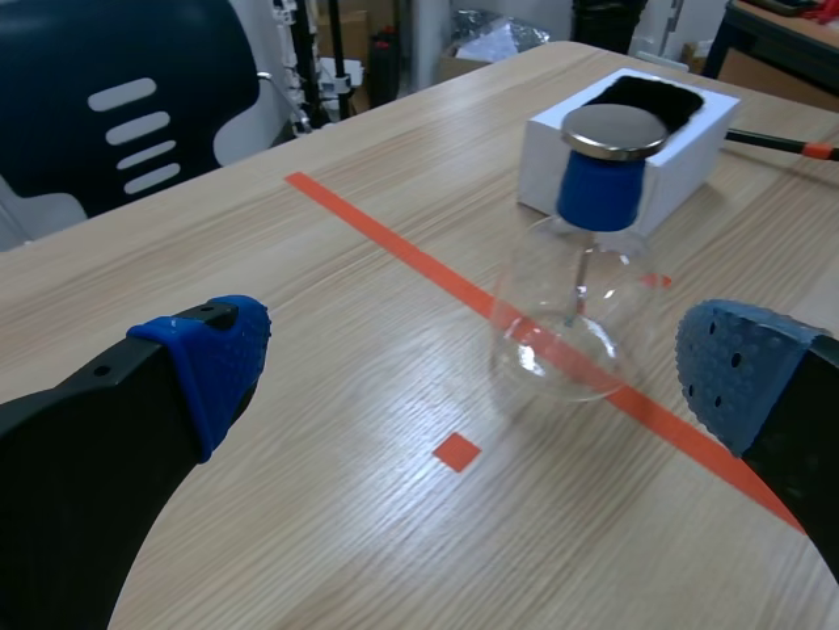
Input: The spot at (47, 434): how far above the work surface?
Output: It's 19.9 cm up.
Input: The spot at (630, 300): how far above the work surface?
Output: It's 7.4 cm up.
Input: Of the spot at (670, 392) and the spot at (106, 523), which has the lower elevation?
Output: It's the spot at (670, 392).
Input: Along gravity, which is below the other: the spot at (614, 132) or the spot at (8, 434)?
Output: The spot at (614, 132) is lower.
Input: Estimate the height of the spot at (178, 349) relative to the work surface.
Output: Its height is 18.9 cm.
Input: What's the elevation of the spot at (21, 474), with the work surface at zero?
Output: Its height is 19.9 cm.
